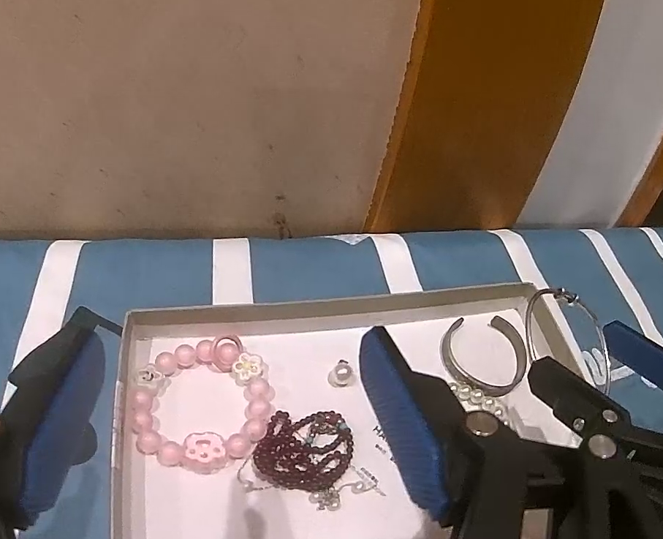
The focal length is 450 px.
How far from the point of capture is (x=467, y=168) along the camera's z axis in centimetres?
37.1

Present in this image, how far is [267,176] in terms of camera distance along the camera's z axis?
1.172 feet

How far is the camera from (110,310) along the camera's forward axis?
277mm

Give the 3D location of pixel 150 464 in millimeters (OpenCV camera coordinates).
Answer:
(-93, 110, 216)

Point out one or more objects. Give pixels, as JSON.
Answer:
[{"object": "garnet strand", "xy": [304, 449]}]

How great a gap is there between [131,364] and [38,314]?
88 millimetres

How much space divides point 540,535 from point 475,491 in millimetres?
228

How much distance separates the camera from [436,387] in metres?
0.098

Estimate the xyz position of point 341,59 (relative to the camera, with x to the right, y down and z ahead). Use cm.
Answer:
(1.1, -14.6, 29.2)

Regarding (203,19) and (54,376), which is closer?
(54,376)

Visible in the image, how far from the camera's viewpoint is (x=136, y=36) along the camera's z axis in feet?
0.802

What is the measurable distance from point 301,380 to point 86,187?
232mm

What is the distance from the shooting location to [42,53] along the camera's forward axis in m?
0.231

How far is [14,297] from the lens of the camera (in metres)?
0.263

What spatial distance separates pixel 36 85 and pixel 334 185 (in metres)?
0.252

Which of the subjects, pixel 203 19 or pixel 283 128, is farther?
pixel 283 128

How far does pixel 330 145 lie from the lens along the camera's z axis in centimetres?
34.7

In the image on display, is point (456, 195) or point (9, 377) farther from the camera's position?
point (456, 195)
